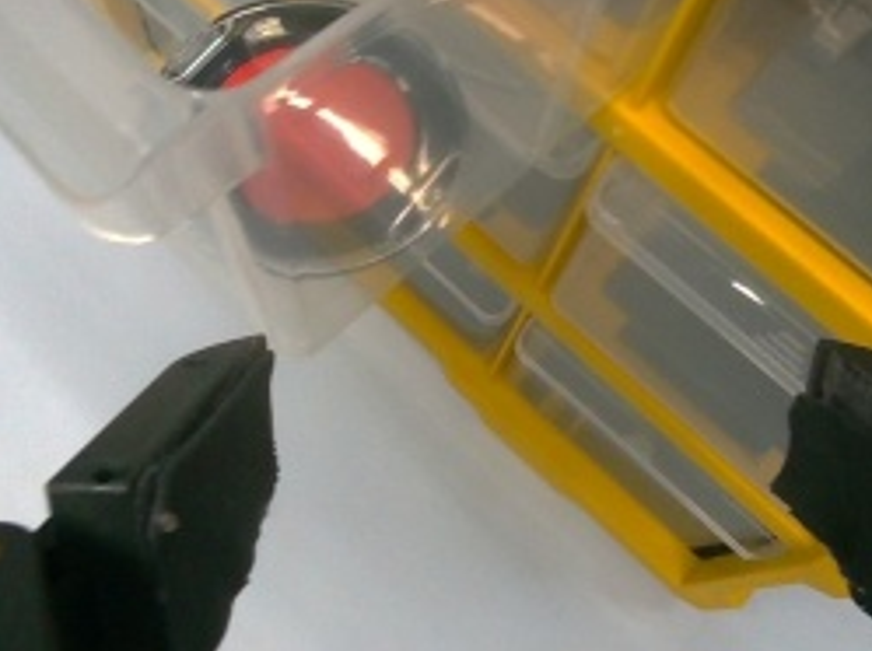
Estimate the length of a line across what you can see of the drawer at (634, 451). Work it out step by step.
Physical size ≈ 11.0 cm
Edges: (516, 343), (751, 559)
Apparent size = √((751 - 516)² + (559 - 343)²) = 319 px
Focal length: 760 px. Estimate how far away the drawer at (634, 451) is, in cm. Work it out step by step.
Distance from the camera = focal length · physical size / apparent size = 760 · 11.0 / 319 = 26.2 cm
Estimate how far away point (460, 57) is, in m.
0.096
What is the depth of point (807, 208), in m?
0.159
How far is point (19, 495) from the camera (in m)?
0.328
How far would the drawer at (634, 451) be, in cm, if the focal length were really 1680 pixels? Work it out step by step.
Distance from the camera = focal length · physical size / apparent size = 1680 · 11.0 / 319 = 57.9 cm
